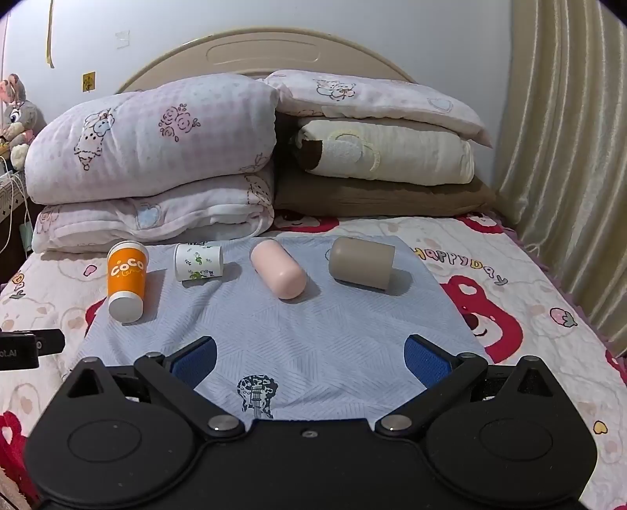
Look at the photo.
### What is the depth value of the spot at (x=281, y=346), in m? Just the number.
0.396

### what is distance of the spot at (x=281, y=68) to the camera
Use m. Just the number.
0.852

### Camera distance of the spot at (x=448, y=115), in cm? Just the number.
62.4

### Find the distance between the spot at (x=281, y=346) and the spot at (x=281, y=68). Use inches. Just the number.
37.3

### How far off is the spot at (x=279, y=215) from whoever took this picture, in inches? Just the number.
29.3

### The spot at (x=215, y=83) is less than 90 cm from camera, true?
Yes

